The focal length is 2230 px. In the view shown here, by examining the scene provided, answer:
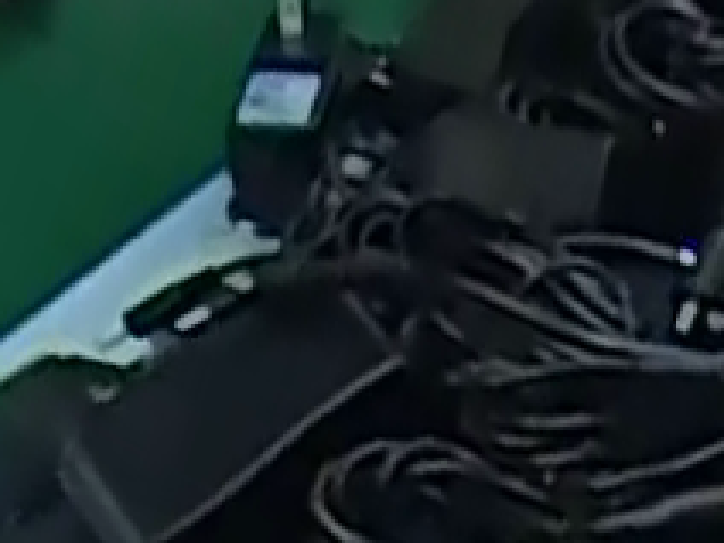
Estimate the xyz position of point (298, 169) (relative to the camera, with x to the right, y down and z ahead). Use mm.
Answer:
(-19, -31, 677)

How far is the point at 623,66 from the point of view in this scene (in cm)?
53.9

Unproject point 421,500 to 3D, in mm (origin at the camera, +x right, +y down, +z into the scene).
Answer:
(11, 41, 400)

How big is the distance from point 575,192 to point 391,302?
0.103 metres

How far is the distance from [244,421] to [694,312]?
3.89 inches

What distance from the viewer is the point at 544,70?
1.987ft

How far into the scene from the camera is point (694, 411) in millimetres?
402

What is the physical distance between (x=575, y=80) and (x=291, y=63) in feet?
0.395

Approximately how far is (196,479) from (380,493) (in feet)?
0.265

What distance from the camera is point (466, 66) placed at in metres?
0.664

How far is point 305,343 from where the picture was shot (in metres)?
0.469

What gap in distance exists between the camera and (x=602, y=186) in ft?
1.709

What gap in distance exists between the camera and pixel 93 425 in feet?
1.545

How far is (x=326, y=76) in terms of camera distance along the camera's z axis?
0.681 metres

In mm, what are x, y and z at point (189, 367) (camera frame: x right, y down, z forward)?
(-37, 20, 476)

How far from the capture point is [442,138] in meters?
0.589
